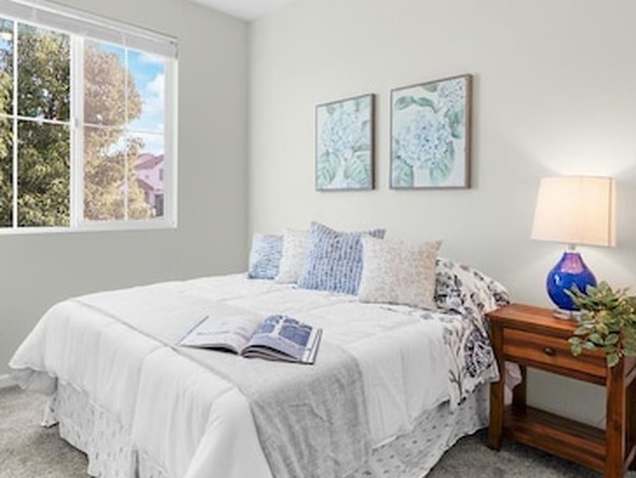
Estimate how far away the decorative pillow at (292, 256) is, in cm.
301.4
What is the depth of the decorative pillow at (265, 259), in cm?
317.6
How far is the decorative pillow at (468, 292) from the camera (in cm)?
237.7
